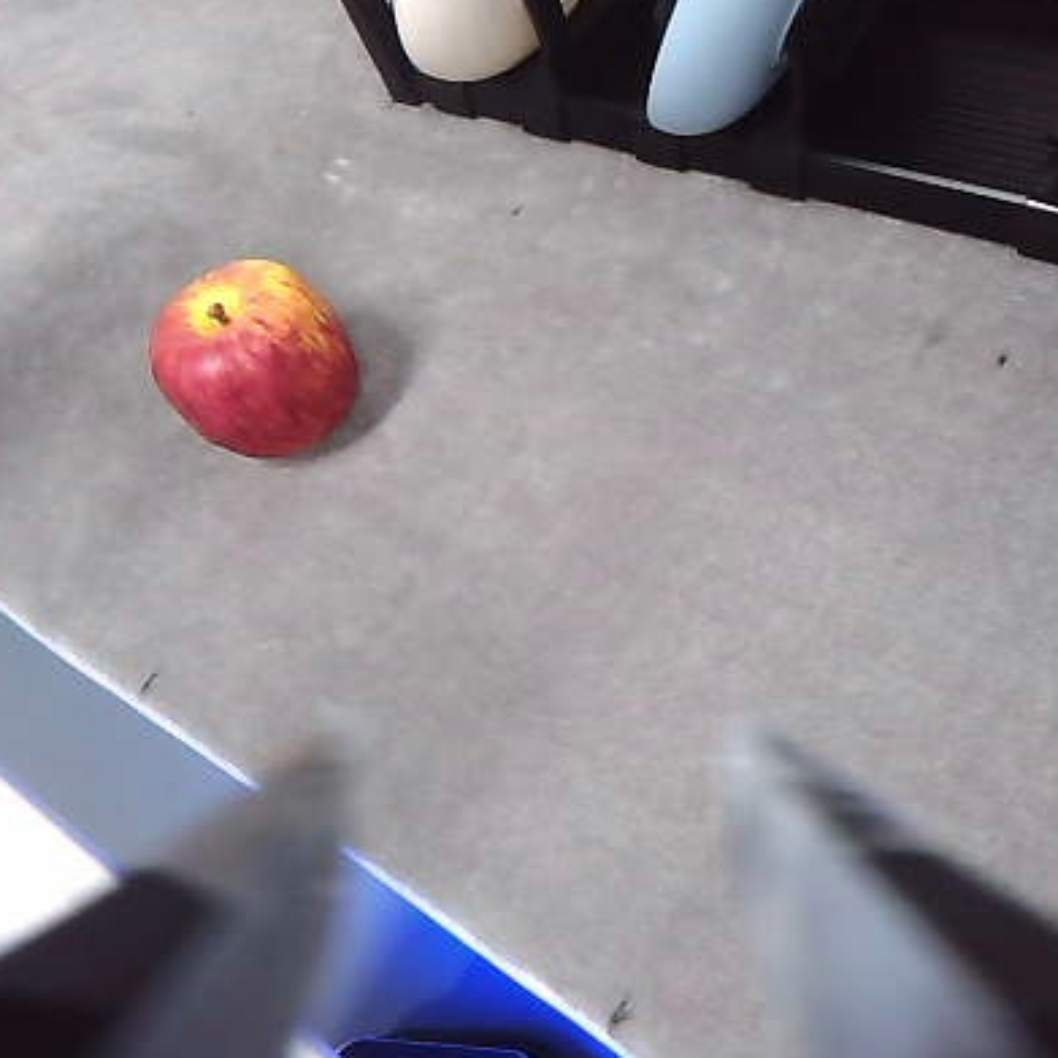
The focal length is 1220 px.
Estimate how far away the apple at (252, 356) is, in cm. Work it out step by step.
Real size ~ 7.7 cm
Edge pixels: (183, 287), (328, 432)
Size in pixels = sqrt((328 - 183)**2 + (432 - 287)**2) = 205 px
Depth = focal length * real size / size in pixels = 1220 * 7.7 / 205 = 45.8 cm
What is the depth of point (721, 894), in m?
0.36
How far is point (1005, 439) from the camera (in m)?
0.40
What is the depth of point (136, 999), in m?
0.08
